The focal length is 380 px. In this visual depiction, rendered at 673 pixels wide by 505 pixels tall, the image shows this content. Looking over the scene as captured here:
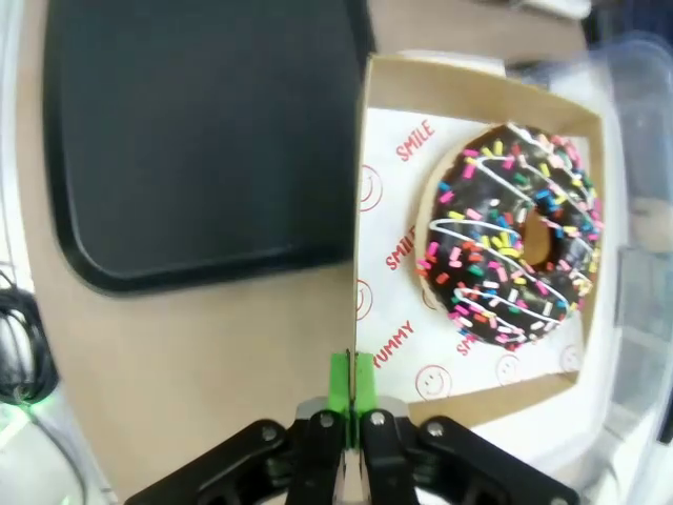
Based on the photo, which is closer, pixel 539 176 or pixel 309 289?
pixel 539 176

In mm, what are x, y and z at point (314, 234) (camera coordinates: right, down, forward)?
(-10, -20, 246)

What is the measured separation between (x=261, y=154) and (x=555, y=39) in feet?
0.921

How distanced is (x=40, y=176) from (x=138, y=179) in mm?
81

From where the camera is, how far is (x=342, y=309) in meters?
0.259

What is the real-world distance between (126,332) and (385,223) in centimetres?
19.5

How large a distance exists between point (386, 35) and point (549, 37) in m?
0.159

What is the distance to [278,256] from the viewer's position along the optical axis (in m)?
0.244

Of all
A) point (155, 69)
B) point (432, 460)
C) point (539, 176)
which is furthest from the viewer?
point (155, 69)

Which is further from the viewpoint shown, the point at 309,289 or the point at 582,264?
the point at 309,289

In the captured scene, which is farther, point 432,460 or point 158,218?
point 158,218

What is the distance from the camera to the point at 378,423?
0.098 meters

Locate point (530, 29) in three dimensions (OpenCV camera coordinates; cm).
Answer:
(17.4, -20.4, 25.7)

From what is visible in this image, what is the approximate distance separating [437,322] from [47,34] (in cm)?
32.2

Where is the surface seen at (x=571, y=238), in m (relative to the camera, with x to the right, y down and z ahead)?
(0.102, -0.011, 0.140)

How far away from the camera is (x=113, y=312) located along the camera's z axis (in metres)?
0.235

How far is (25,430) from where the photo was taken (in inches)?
11.24

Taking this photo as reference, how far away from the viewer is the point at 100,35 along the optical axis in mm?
199

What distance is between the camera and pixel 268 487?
0.091 metres

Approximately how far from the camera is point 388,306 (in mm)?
160

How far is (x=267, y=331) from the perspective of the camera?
25.4 centimetres

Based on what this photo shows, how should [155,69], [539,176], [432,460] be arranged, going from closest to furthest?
[432,460] → [539,176] → [155,69]
